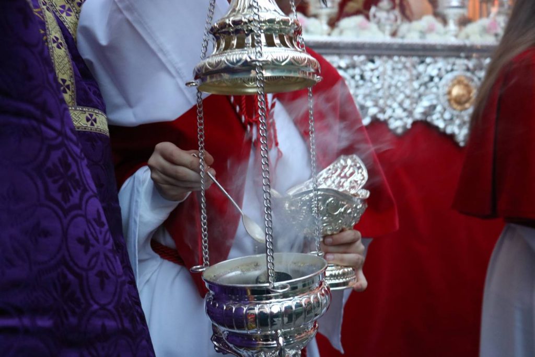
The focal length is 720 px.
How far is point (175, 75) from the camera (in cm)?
102.1
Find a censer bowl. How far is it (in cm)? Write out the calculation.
Position in the image: (266, 305)
Endpoints: (209, 317), (329, 289)
Size in pixels = sqrt((329 - 209)^2 + (317 - 289)^2) = 123 px
True size ≈ 14.1 cm
Depth = focal length * true size / size in pixels = 720 * 14.1 / 123 = 82.5 cm
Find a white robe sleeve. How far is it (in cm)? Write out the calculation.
Position in the image: (142, 216)
Endpoints: (138, 283), (143, 166)
Size in pixels = sqrt((143 - 138)^2 + (283 - 166)^2) = 117 px
True size ≈ 18.7 cm
Depth = focal length * true size / size in pixels = 720 * 18.7 / 117 = 115.1 cm
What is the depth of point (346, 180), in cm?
111.0
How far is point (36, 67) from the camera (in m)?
0.822
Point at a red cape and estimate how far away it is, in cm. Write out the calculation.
Position in the image: (239, 151)
Endpoints: (118, 180), (371, 146)
Size in pixels = sqrt((371 - 118)^2 + (180 - 146)^2) = 255 px
True size ≈ 42.4 cm
Depth = focal length * true size / size in pixels = 720 * 42.4 / 255 = 119.7 cm
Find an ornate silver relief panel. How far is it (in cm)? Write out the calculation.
Position in the image: (410, 81)
Endpoints: (308, 43), (475, 92)
Size in pixels = sqrt((475 - 308)^2 + (92 - 43)^2) = 174 px
True size ≈ 47.5 cm
Depth = focal length * true size / size in pixels = 720 * 47.5 / 174 = 196.6 cm
